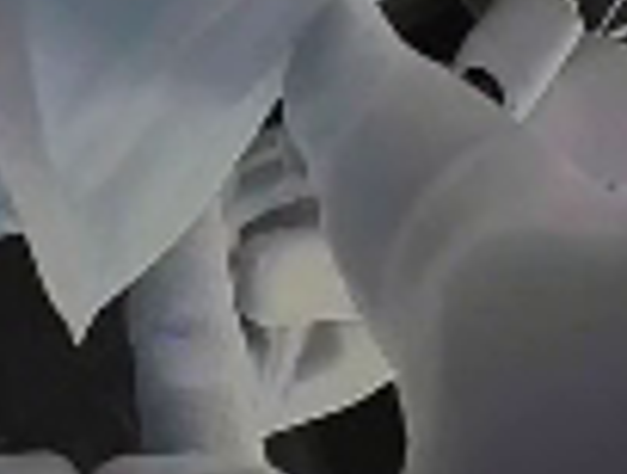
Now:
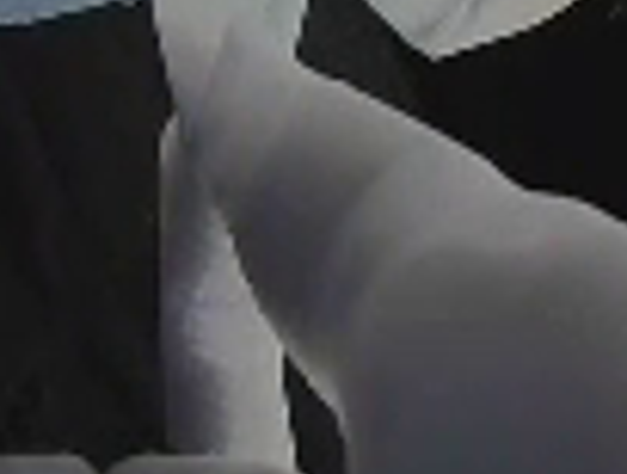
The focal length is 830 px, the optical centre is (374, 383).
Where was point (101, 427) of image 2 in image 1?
out of view
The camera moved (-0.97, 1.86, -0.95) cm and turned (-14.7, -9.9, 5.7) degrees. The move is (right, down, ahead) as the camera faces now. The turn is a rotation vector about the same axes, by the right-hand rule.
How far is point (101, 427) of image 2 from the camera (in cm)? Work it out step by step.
Same point in image 1: out of view, so can't triangulate
Depth by eye: about 91.4 cm
